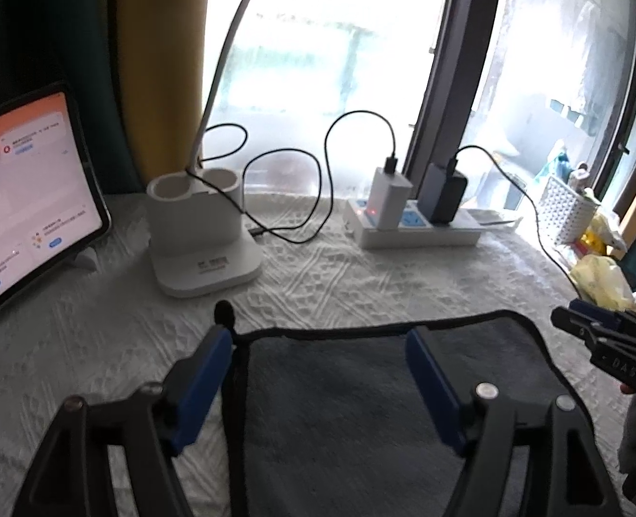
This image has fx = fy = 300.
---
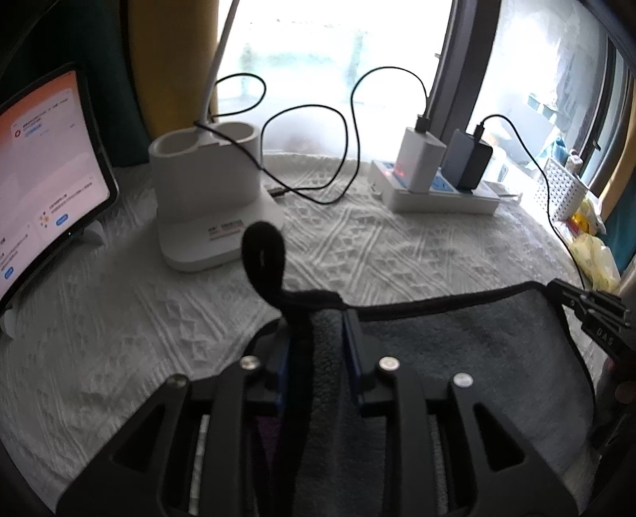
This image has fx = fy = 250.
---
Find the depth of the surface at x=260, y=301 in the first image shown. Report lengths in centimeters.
Around 25.0 cm
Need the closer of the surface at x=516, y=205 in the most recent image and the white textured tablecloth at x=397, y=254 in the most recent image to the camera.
The white textured tablecloth at x=397, y=254 in the most recent image
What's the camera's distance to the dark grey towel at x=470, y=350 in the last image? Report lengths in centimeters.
Around 13.7 cm
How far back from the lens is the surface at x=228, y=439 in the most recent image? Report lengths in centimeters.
Around 4.7 cm
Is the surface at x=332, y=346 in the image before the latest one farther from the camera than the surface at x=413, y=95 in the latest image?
No
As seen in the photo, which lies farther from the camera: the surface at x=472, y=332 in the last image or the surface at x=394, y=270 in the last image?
The surface at x=394, y=270 in the last image
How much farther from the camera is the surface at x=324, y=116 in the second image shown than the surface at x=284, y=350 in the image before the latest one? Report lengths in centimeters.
14.1 cm
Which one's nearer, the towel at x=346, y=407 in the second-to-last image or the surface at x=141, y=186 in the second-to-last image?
The towel at x=346, y=407 in the second-to-last image
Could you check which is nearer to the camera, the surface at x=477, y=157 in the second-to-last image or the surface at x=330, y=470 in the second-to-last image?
The surface at x=330, y=470 in the second-to-last image
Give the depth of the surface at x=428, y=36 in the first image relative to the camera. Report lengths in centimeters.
Around 37.8 cm
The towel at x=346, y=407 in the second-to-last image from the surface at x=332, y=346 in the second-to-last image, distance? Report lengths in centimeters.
Around 5.1 cm
